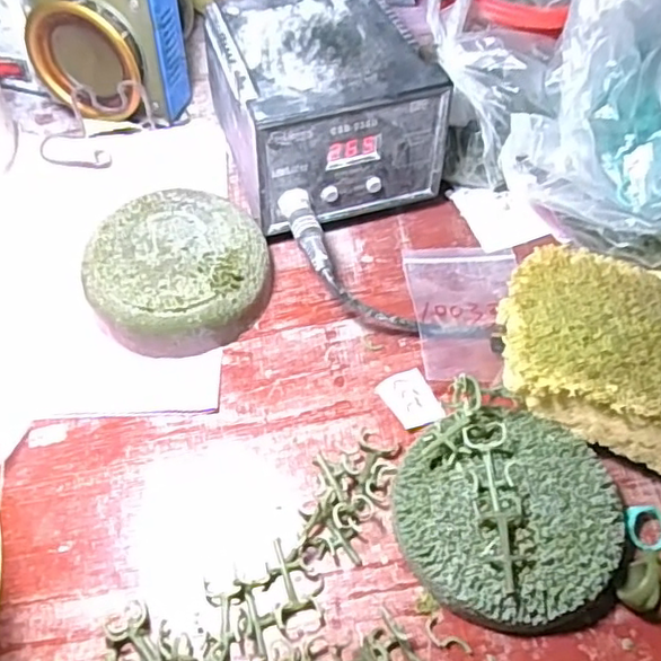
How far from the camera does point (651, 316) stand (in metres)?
0.351

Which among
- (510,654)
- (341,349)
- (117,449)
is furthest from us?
(341,349)

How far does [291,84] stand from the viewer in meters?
0.382

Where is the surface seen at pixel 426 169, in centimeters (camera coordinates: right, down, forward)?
(5.9, -9.8, 42.6)

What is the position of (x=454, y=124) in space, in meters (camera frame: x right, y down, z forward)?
(0.078, -0.130, 0.442)

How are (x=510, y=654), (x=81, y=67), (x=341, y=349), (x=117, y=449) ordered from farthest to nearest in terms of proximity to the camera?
(x=81, y=67), (x=341, y=349), (x=117, y=449), (x=510, y=654)

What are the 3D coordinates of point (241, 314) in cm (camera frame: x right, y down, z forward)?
(-5.0, -0.9, 38.4)

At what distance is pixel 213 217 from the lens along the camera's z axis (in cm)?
40.0

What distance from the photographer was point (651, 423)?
0.320 meters

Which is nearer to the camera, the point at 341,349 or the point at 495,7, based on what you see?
the point at 341,349

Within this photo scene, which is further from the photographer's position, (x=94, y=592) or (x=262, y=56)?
(x=262, y=56)

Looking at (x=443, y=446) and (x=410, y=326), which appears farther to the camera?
(x=410, y=326)

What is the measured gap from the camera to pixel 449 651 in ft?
1.000

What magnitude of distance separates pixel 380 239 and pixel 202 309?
0.435 feet

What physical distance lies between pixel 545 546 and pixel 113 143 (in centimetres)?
37.0

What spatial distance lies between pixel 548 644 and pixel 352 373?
165 mm

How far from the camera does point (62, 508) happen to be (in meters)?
0.337

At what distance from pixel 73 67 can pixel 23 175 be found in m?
0.079

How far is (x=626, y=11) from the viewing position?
1.120ft

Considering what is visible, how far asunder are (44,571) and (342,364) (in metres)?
0.186

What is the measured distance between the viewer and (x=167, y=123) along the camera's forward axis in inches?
19.13

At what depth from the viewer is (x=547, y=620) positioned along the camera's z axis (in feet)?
0.997

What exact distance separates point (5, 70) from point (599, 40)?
394 mm
